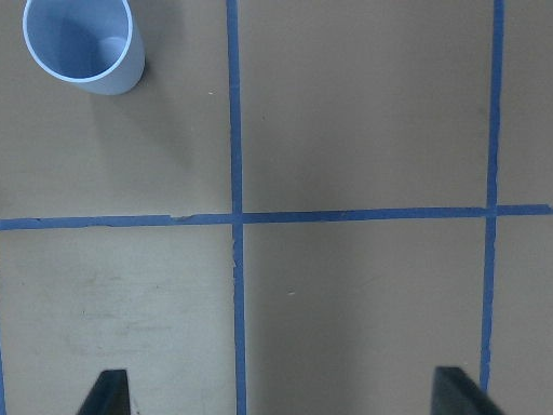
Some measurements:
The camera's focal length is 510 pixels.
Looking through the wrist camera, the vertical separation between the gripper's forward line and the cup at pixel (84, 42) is 17 centimetres up.
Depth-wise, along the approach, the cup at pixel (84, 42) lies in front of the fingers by 32 centimetres.
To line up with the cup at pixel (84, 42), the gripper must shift left.
